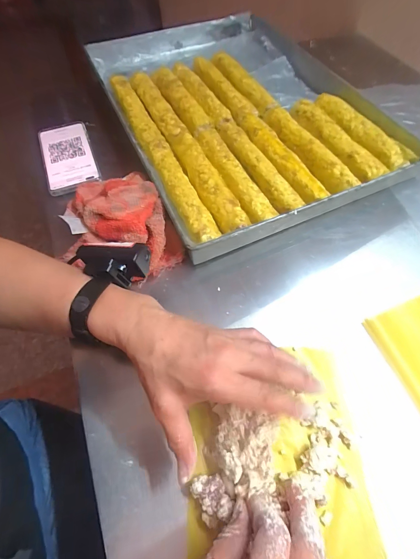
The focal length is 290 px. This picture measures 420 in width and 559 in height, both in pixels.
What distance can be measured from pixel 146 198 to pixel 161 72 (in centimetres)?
32.8

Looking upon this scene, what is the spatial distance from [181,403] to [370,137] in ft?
1.566

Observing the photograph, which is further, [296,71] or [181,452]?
[296,71]

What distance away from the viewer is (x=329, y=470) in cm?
26.1

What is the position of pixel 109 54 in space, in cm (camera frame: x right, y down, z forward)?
(-20.7, -46.7, 58.7)

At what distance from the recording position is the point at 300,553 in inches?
7.48

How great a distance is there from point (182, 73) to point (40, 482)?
0.679 meters

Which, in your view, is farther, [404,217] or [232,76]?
[232,76]

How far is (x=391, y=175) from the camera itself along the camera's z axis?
0.381 meters

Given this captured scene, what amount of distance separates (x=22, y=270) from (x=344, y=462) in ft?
1.156

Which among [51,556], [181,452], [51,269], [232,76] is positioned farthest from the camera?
[232,76]

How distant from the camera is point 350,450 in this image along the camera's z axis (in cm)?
27.1

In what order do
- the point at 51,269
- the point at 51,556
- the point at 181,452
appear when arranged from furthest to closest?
the point at 51,556 > the point at 51,269 > the point at 181,452

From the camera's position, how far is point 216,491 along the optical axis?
25.3 cm

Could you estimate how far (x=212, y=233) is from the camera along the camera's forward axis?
14.18 inches

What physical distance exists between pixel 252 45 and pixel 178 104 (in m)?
0.266

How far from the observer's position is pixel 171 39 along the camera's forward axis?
60.2 cm

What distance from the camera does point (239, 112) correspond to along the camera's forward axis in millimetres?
495

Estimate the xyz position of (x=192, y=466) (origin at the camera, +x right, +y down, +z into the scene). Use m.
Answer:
(-0.013, 0.148, 0.235)

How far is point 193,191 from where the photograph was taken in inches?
15.58

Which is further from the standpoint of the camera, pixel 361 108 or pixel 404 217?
pixel 361 108

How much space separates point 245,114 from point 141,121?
176 mm

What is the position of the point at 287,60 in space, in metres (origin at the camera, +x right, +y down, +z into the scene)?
(0.161, -0.454, 0.567)
